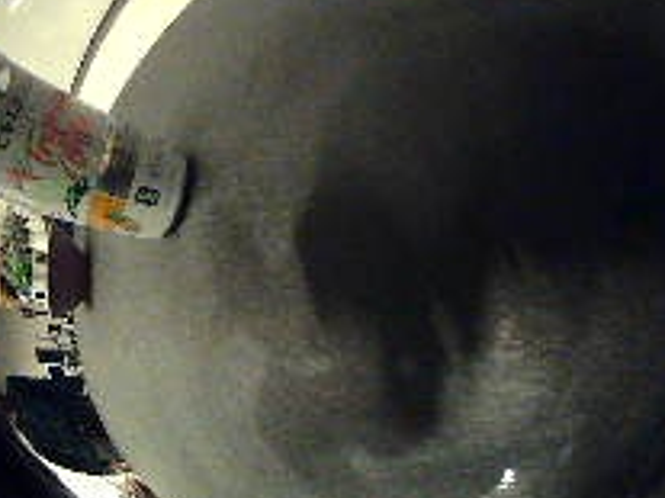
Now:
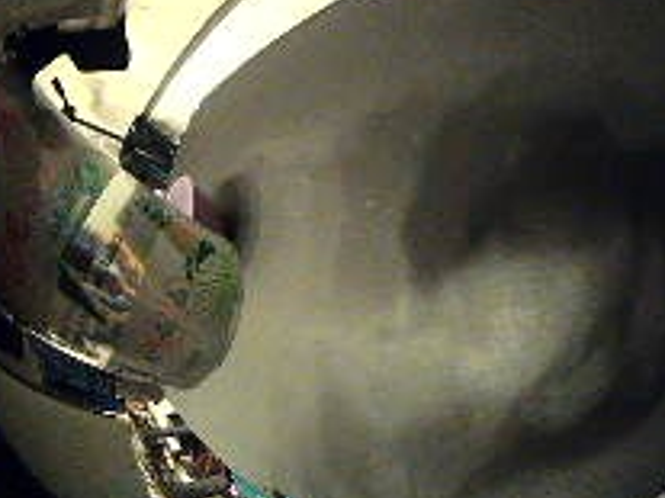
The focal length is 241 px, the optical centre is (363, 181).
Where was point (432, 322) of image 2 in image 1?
[141, 330]
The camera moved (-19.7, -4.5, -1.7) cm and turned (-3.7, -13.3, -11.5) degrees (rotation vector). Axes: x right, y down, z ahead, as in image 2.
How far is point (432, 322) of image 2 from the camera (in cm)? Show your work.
Same point in image 1: (141, 330)
Lens distortion: too large to triangulate
Depth by eye ≈ 16.8 cm
